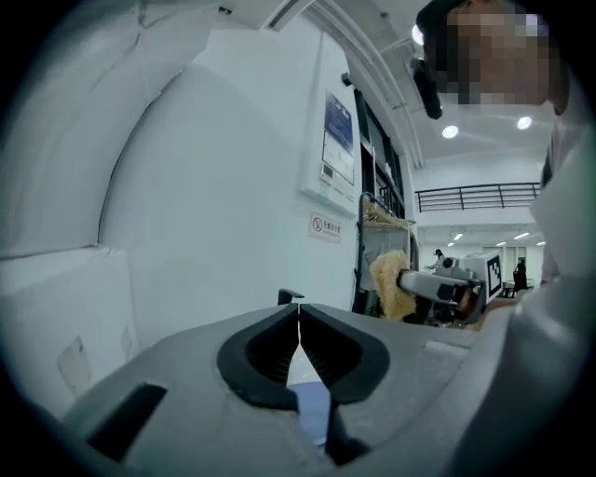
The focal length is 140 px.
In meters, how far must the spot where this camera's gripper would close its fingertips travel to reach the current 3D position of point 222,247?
0.337

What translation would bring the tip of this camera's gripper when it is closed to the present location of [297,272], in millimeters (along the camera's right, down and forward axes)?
(-12, 92, 438)

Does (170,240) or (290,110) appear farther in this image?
(290,110)

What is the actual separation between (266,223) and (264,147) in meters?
0.277

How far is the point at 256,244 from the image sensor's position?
43.8cm

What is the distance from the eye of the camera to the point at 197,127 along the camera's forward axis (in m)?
0.293

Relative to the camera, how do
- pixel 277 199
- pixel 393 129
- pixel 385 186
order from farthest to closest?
pixel 393 129 → pixel 385 186 → pixel 277 199

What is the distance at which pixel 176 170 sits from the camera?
0.271 m

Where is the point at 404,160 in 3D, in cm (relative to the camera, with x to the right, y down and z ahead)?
(375.2, -267.3, 391.5)

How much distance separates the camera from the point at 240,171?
39.8 centimetres

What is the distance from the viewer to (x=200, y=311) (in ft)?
1.014

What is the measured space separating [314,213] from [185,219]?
485 millimetres

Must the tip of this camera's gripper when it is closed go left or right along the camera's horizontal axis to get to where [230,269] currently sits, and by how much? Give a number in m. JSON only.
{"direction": "left", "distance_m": 0.204}

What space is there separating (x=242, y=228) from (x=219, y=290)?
0.627 ft

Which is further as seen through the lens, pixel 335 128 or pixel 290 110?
pixel 335 128

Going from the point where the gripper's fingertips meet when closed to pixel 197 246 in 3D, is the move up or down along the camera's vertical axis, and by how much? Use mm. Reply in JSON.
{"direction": "up", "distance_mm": 27}

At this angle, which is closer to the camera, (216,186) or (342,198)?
(216,186)

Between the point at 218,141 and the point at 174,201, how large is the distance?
221mm

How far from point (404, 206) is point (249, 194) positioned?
15.660 ft

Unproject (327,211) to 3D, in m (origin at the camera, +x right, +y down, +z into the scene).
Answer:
(0.144, -0.126, 0.685)

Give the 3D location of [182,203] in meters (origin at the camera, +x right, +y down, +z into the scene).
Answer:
(-0.292, -0.082, 0.288)

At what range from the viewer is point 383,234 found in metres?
1.052

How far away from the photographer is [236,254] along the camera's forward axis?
390 mm

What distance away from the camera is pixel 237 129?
0.378 m

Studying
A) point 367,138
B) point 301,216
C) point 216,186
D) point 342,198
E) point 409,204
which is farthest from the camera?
point 409,204

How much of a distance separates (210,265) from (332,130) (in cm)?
88.3

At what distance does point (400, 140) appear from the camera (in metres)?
3.338
